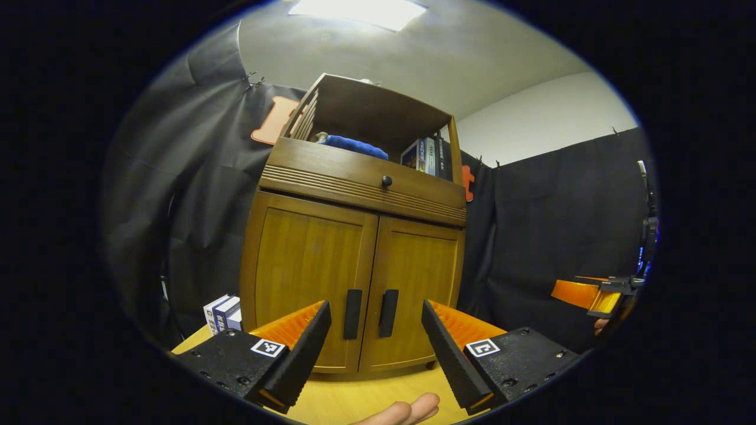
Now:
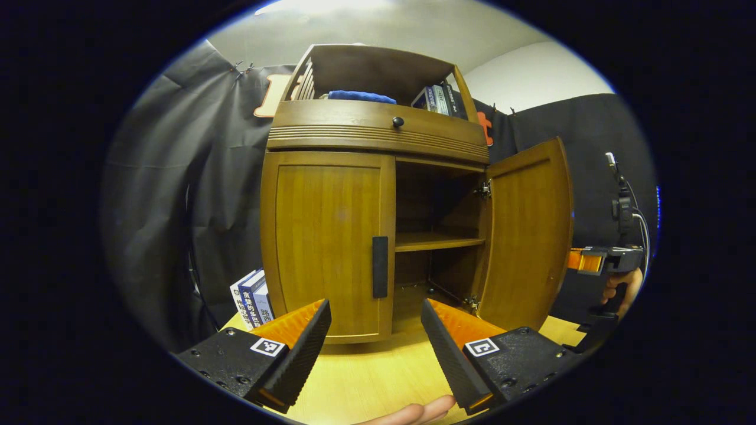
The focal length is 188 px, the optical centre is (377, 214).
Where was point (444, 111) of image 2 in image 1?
[431, 168]
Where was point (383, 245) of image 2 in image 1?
[357, 297]
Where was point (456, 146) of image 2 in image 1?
[436, 208]
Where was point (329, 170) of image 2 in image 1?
[314, 221]
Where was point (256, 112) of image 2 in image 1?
[254, 134]
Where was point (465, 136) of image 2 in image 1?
[446, 198]
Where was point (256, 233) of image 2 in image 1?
[231, 258]
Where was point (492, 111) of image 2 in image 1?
[477, 165]
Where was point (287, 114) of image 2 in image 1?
[283, 154]
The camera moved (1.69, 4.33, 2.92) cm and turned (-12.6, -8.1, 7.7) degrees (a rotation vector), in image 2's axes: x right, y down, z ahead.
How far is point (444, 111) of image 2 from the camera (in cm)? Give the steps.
Match in image 1: (431, 168)
Lens distortion: too large to triangulate
Depth by eye ≈ 53.2 cm
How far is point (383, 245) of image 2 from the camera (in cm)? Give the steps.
Match in image 1: (357, 297)
Lens distortion: too large to triangulate
Depth by eye ≈ 34.9 cm
